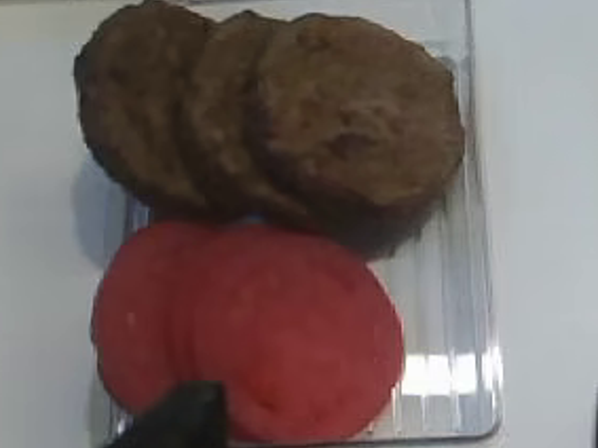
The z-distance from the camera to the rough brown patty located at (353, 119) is 39.4 cm.
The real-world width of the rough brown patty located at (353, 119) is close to 8.5 cm.
